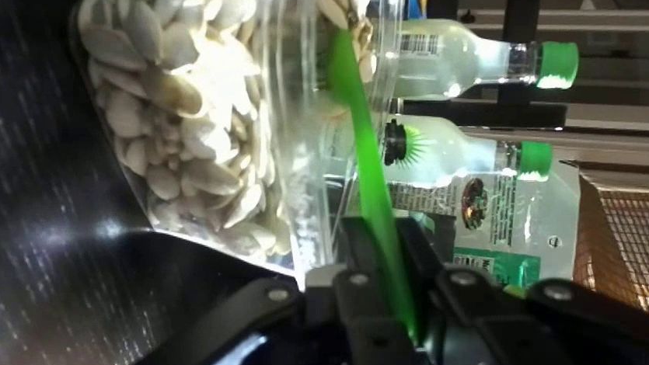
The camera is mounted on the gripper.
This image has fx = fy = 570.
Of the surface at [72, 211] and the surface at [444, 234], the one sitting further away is the surface at [444, 234].
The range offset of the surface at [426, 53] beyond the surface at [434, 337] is 19.5 cm.
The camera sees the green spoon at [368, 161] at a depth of 17.1 cm.
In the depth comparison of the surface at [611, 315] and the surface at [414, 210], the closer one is the surface at [611, 315].
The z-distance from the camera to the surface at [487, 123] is 94.7 cm.
